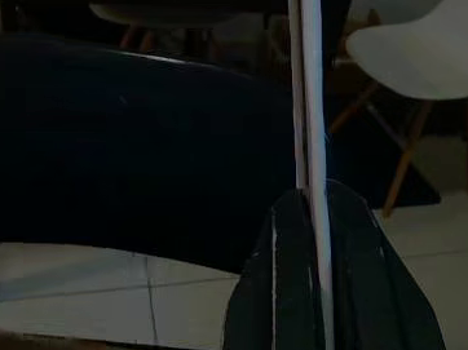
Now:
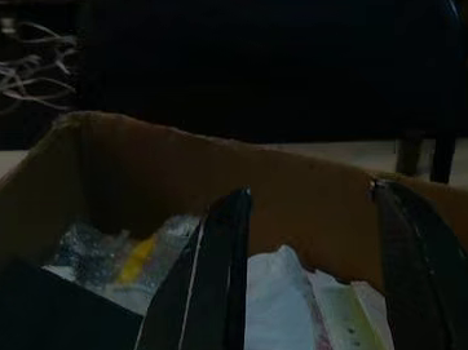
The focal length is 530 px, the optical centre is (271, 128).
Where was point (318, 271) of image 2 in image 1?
out of view
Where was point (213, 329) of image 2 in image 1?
on the gripper
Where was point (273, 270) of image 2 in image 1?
out of view
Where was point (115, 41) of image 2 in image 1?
out of view
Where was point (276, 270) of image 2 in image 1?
out of view
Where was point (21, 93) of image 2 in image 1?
out of view
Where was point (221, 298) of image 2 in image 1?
on the gripper
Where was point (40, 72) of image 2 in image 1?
out of view
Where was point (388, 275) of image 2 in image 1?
on the gripper
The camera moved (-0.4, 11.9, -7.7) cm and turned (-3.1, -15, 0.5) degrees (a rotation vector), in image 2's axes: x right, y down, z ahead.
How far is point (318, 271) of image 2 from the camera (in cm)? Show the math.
Match in image 1: out of view, so can't triangulate
Depth by eye: about 50.9 cm
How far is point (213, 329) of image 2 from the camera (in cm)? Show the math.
Match in image 1: it moves with the camera, so can't triangulate
Depth by eye: about 6.9 cm
